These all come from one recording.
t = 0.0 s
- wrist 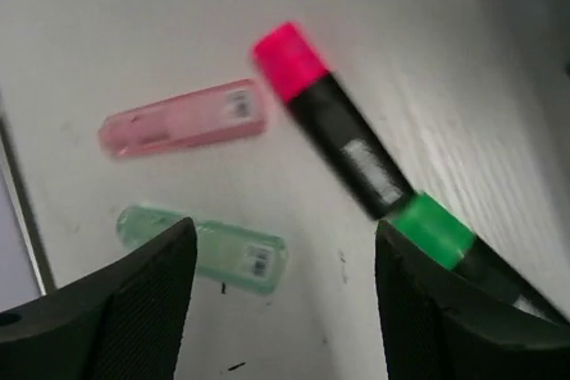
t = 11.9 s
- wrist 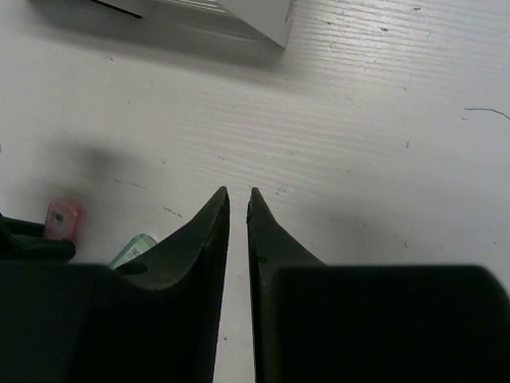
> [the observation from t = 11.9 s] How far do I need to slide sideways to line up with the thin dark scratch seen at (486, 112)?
Right 14.4 centimetres
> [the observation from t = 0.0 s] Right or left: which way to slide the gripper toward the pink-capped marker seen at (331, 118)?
Right
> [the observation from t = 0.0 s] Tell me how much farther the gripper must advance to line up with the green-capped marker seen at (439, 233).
About 4.5 centimetres
